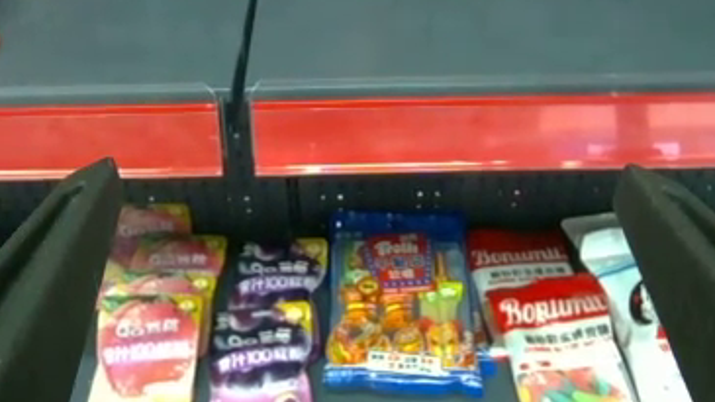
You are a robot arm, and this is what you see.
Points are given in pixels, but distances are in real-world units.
Q1. Judging from the image, how far is the spot at (12, 208) from the spot at (30, 132)?
A1. I get 52.0 centimeters.

Q2. I'd like to know the distance between the spot at (541, 387) and the spot at (181, 157).
A2. Around 46.3 centimeters.

Q3. How far away does the spot at (529, 85) sit from the point where this was shot?
A3. Approximately 34.3 centimeters.

Q4. What's the z-distance of the spot at (181, 157) from the camera?
A4. 34.3 centimeters from the camera.

